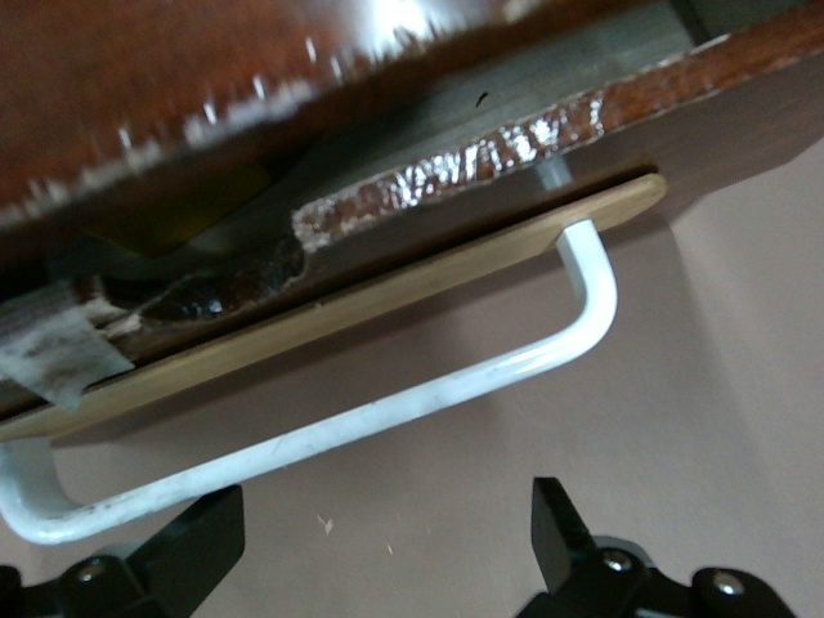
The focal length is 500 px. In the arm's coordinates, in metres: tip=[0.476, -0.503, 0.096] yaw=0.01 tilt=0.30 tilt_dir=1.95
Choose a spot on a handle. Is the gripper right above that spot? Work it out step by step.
Handle: at (388, 415)
Spot straight below the gripper: (419, 467)
Offset right in the image ≈ 0.009 m, after correcting for the viewing angle (in raw pixels, the point is left of the landing spot)
Offset up in the image ≈ 0.029 m
Image right, in the arm's axes = (cos(yaw), sin(yaw)) = (cos(0.01), sin(0.01)) = (1.000, 0.010)
Image up, in the arm's axes = (-sin(yaw), cos(yaw)) = (-0.010, 1.000)
Move = offset right * image right + offset up * image up = 0.009 * (1.000, 0.010) + 0.029 * (-0.010, 1.000) = (0.009, 0.029) m
Target = tip + move = (0.476, -0.503) + (0.009, 0.029) = (0.485, -0.474) m
Length of the move = sqrt(0.009^2 + 0.029^2) = 0.030 m
Lined up (within 0.02 m)? 0.030 >= 0.02, so no
